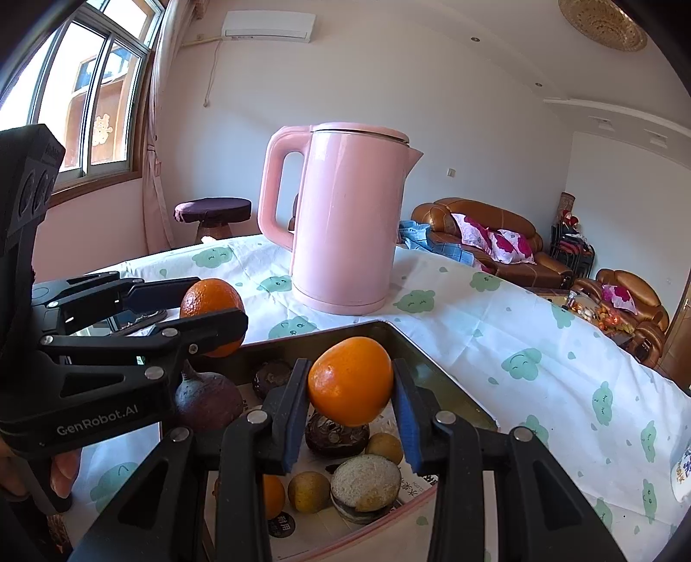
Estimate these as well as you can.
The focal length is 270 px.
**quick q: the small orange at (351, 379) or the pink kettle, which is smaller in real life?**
the small orange

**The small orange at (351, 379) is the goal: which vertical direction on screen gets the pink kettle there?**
down

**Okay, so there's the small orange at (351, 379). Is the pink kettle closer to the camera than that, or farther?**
farther

